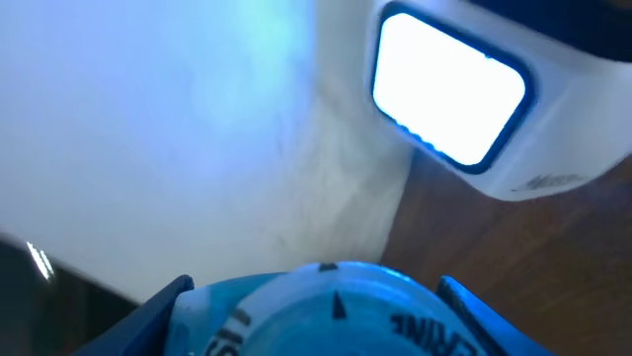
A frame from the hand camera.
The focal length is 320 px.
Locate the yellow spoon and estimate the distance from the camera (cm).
not in view

